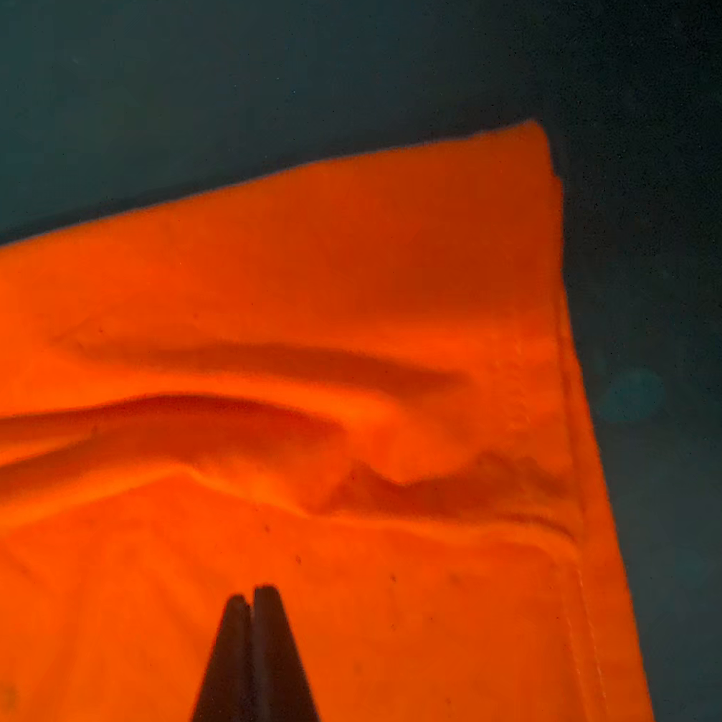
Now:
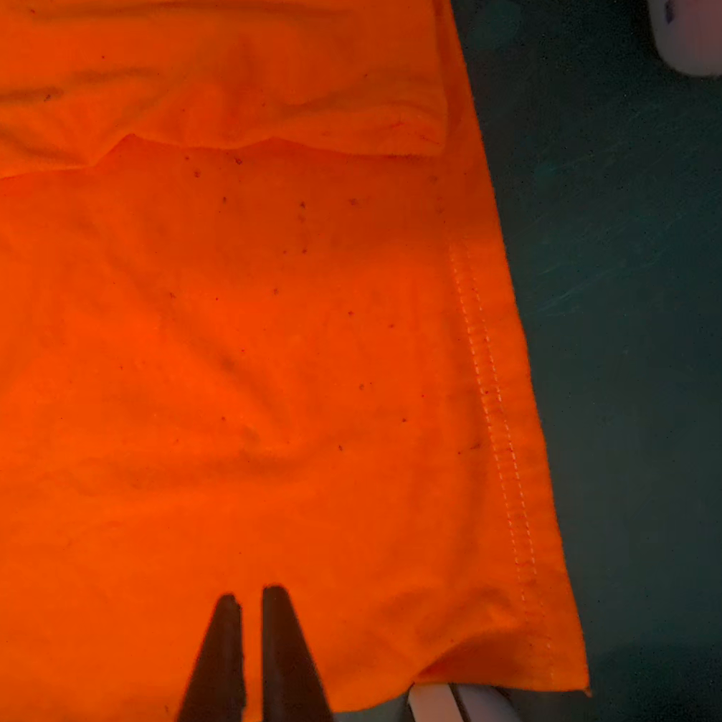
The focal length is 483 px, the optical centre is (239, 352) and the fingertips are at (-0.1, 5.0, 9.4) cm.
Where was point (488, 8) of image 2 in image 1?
[623, 376]
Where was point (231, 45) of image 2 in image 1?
[315, 406]
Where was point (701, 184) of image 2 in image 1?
out of view
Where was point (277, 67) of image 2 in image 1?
[371, 438]
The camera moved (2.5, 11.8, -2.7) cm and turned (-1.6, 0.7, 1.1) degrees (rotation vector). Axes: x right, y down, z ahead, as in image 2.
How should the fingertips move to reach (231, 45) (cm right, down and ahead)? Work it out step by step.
In image 1: (315, 406)
Lens distortion: small
Without the rotation = (315, 406) rotated by (1.6, -0.7, -1.1) degrees = (310, 391)
Parallax in y = 391 − 45 = 346 px
Pixels from centre = 391 − 352 = 39 px
Depth = (focal length × move down − pixels from centre × move ahead) / parallax = (483 × 11.8 − 39 × (-2.7)) / 346 = (5699.4 − (-105.3)) / 346 = 5804.7 / 346 = 16.8 cm
Right of the camera ≈ -0.3 cm
Down from the camera ≈ -10.0 cm
Offset = (right, down, depth) − fingertips = (-0.3, -10.0, 16.8) − (-0.1, 5.0, 9.4) = (-0.2, -15.0, 7.4) cm
Between the fingers? no
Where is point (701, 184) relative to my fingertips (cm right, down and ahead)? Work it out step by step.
In image 1: out of view, so can't triangulate
Depth ≈ 17.4 cm
Right of the camera ≈ 16.7 cm
Down from the camera ≈ -5.6 cm
Offset = (right, down, depth) − fingertips = (16.7, -5.6, 17.4) − (-0.1, 5.0, 9.4) = (16.8, -10.6, 8.0) cm
Between the fingers? no
